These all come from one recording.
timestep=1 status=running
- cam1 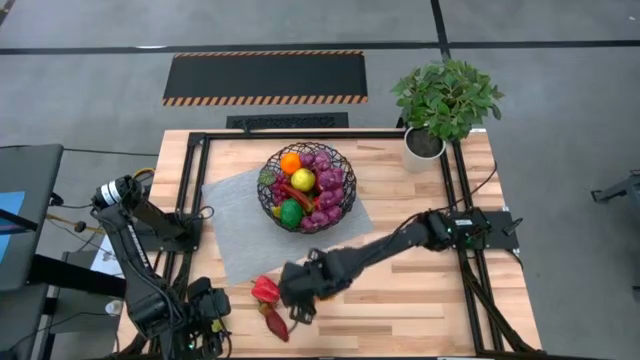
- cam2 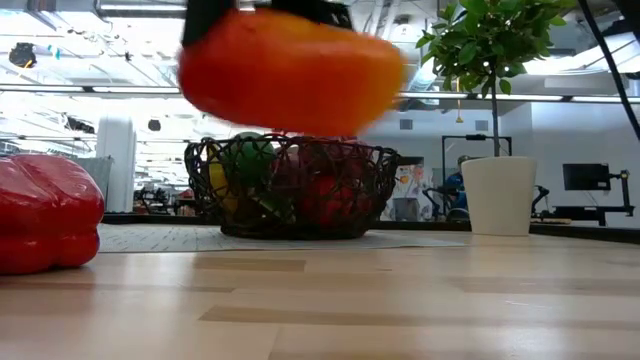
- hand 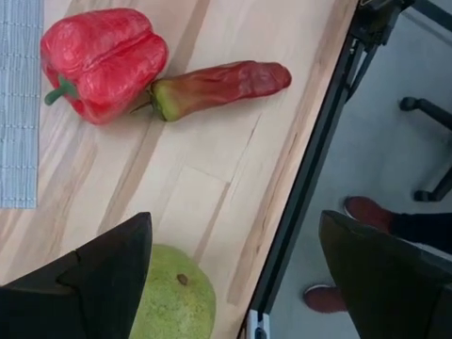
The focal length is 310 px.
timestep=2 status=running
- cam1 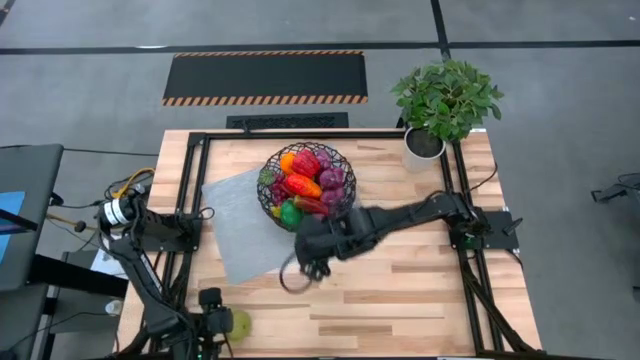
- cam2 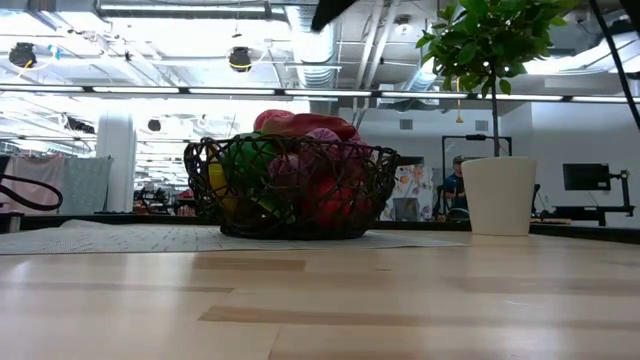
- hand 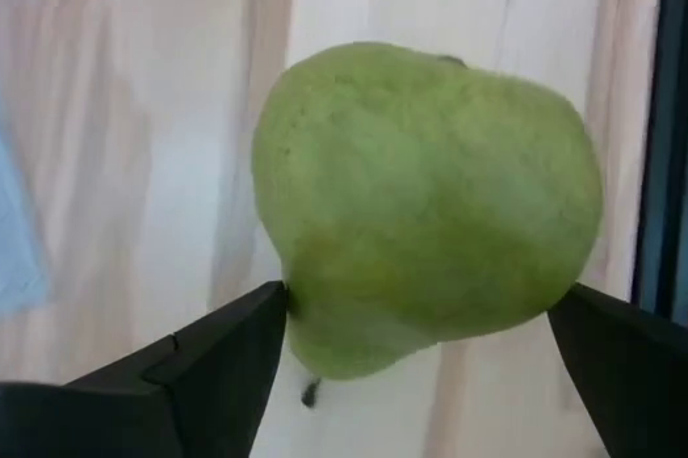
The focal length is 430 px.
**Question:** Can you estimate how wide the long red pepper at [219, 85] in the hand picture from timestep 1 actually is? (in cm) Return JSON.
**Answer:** {"answer_cm": 3.1}

